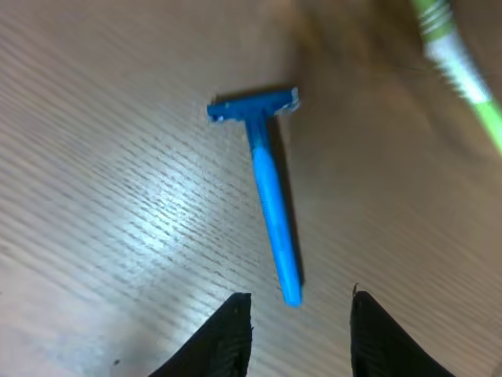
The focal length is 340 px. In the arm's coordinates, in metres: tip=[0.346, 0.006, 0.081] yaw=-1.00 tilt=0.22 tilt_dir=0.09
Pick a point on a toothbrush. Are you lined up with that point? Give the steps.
Toothbrush: at (448, 53)
Spot straight below the gripper: (274, 215)
Gap right in the image: about 0.083 m
Gap up in the image: about 0.080 m
Image right, in the arm's axes = (cos(yaw), sin(yaw)) = (cos(-1.00), sin(-1.00)) = (0.540, -0.841)
Image up, in the arm's axes = (-sin(yaw), cos(yaw)) = (0.841, 0.540)
Move = gap right * image right + gap up * image up = 0.083 * (0.540, -0.841) + 0.080 * (0.841, 0.540) = (0.112, -0.027) m
Goal = tip + move = (0.346, 0.006) + (0.112, -0.027) = (0.458, -0.021) m
Length of the move = sqrt(0.112^2 + (-0.027)^2) = 0.115 m
Lined up (within 0.02 m)? 0.115 >= 0.02, so no
